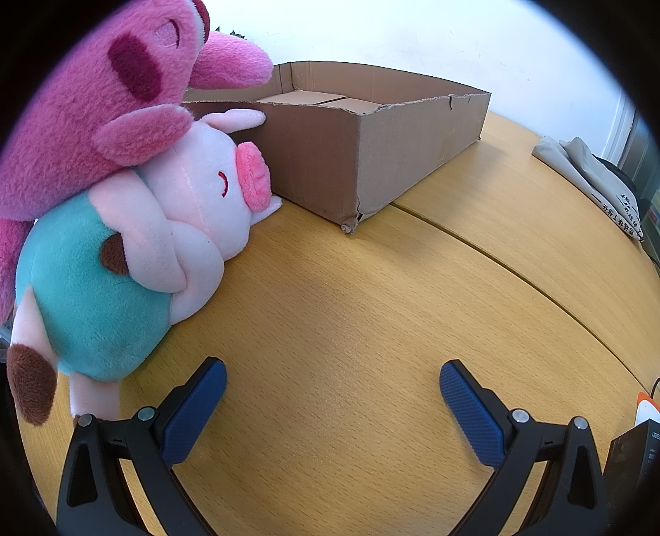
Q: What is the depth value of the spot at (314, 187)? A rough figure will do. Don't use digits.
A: six inches
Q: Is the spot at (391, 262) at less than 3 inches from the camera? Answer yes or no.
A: no
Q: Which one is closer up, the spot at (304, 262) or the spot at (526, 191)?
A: the spot at (304, 262)
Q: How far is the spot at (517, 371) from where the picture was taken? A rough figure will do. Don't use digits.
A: four inches
